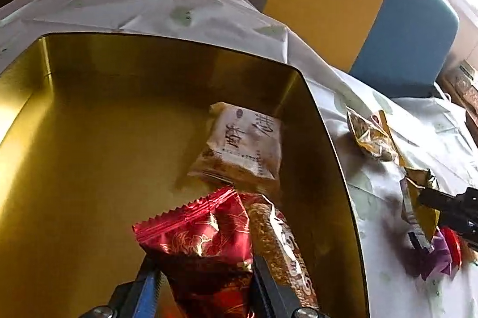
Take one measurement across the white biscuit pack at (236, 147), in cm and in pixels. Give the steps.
True size ≈ 6.2 cm
Endpoints: (207, 139), (281, 161)
Size in pixels = sqrt((281 - 207)^2 + (161 - 139)^2) = 77 px
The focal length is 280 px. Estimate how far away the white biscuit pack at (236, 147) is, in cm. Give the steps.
Depth = focal length * true size / size in pixels = 280 * 6.2 / 77 = 22.5 cm
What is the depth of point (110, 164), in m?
0.20
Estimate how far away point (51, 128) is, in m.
0.21
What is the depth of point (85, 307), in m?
0.14
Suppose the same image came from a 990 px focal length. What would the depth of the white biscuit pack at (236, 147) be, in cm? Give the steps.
Depth = focal length * true size / size in pixels = 990 * 6.2 / 77 = 79.7 cm
